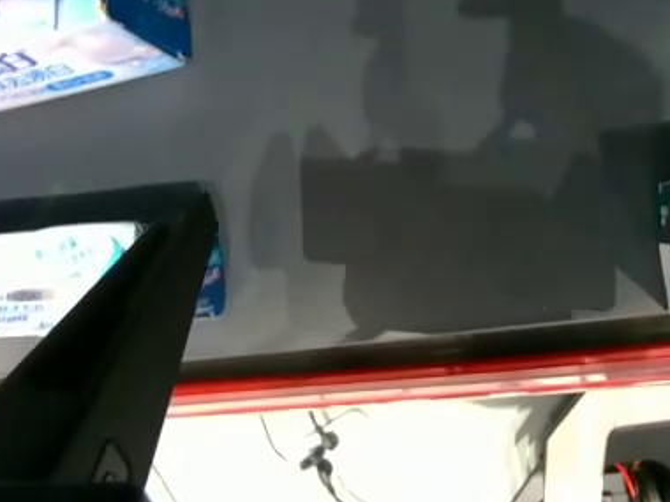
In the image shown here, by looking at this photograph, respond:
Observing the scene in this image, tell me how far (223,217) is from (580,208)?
119 millimetres

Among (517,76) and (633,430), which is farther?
(633,430)

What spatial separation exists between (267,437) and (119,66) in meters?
1.03

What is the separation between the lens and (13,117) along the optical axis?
0.23m

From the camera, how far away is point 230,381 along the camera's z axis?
0.695 ft

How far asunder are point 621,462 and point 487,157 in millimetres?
792

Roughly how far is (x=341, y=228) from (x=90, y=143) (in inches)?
3.93

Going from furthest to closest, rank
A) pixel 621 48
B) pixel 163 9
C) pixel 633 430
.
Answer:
pixel 633 430 → pixel 163 9 → pixel 621 48

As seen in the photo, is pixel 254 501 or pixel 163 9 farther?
pixel 254 501

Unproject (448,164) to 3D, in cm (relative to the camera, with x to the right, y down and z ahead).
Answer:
(3.7, -2.8, 18.2)

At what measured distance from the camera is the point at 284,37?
198mm

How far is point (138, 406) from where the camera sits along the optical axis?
0.334ft

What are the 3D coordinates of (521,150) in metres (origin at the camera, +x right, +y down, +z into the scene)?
(0.058, -0.031, 0.175)

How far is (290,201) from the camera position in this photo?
0.20 m

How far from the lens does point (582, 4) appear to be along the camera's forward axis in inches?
6.64

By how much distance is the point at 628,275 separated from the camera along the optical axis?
16.7cm

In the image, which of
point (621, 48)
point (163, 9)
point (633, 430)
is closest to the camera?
point (621, 48)

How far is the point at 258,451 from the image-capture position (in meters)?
1.16

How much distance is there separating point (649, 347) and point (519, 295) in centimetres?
4.4

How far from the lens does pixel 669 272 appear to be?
0.526 ft

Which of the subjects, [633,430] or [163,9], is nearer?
[163,9]

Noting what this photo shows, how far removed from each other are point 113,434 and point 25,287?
11.3 centimetres

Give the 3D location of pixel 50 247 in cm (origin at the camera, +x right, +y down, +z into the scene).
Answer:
(-8.3, -0.1, 18.3)
